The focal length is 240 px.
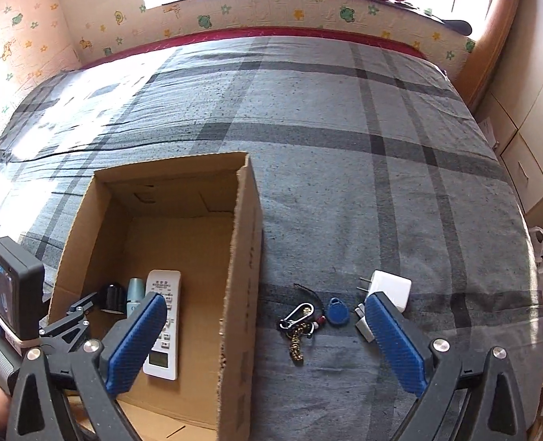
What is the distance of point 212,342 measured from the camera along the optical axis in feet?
0.82

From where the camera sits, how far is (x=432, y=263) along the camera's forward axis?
0.28 metres

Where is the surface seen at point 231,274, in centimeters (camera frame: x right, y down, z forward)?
(-2.9, 4.0, 17.1)

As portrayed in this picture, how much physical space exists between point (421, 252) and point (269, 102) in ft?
1.36

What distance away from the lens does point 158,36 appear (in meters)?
0.95

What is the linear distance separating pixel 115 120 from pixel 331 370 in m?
0.71

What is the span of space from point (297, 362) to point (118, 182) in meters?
0.31

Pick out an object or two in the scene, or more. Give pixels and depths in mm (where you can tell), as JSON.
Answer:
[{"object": "smaller white plug", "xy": [362, 323]}, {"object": "white charger", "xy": [389, 287]}, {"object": "blue key fob", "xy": [336, 311], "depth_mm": 263}, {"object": "keychain", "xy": [299, 325], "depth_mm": 259}]

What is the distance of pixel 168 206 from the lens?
0.31 m

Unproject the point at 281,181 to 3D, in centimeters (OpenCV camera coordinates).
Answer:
(1.6, -5.9, 36.6)

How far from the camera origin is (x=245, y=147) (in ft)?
1.34

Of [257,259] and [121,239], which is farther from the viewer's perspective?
[121,239]

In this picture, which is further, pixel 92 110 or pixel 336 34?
pixel 336 34

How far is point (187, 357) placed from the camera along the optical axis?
0.24 meters

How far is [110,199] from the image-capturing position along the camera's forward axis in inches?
11.03

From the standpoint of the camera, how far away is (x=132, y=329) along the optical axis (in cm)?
7.7

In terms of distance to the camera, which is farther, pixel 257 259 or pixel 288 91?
pixel 288 91

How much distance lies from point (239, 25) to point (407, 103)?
957 millimetres
